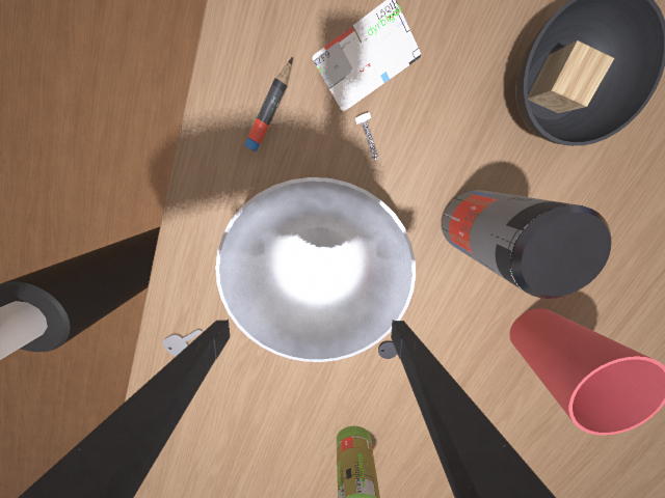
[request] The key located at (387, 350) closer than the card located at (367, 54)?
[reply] Nope
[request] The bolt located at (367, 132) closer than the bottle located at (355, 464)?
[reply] Yep
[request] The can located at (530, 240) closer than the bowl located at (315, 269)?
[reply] Yep
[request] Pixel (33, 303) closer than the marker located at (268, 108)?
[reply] Nope
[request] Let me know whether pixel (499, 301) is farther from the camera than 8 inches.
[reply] Yep
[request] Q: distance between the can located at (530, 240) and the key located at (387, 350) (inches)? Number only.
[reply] 8.6
